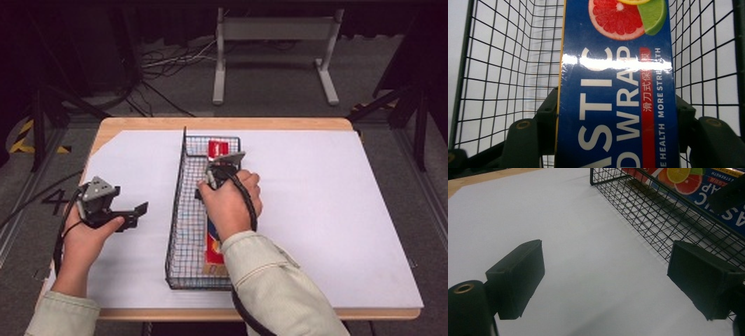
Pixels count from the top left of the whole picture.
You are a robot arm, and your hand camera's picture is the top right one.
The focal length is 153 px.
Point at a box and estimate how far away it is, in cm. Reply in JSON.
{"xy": [616, 70], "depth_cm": 7.0}
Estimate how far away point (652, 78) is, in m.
0.069
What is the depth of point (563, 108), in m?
0.068
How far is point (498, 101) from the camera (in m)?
0.171
